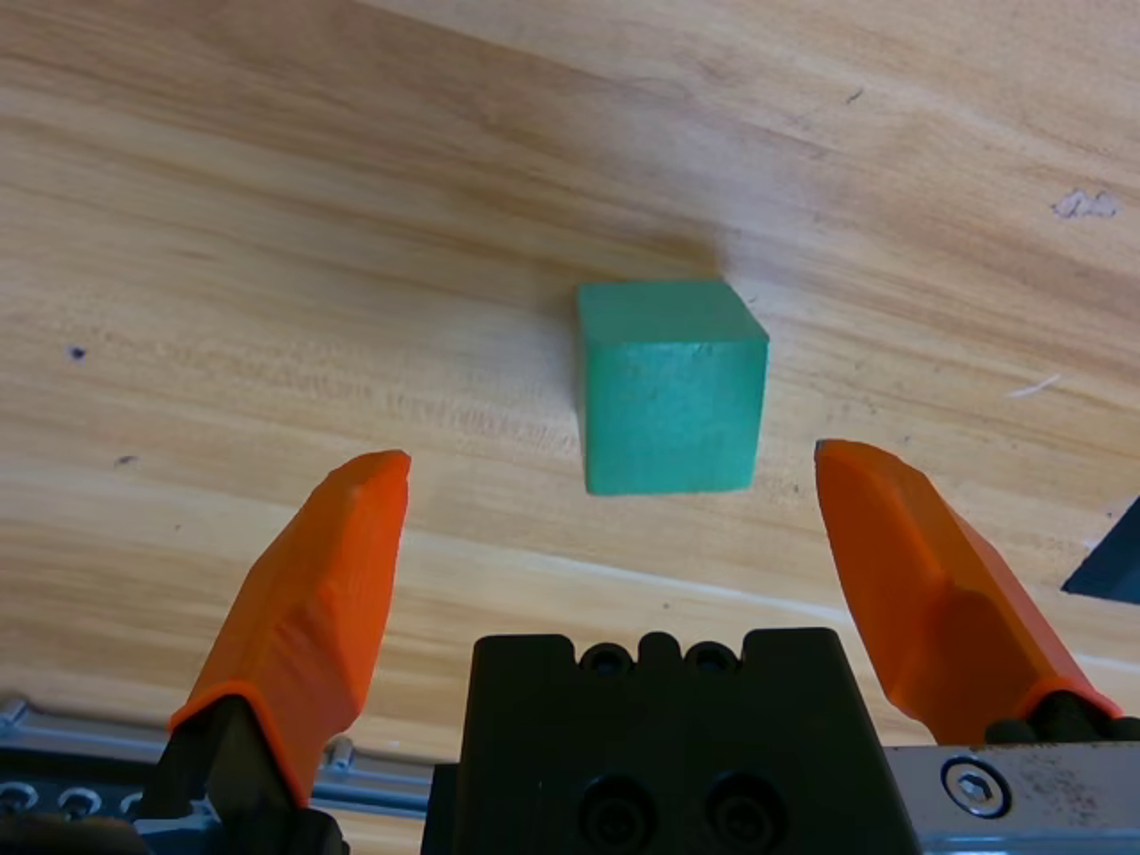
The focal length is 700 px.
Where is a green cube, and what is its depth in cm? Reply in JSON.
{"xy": [672, 390], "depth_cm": 15.6}
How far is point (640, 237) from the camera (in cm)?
17.9
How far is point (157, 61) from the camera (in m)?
0.154
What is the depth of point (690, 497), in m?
0.221
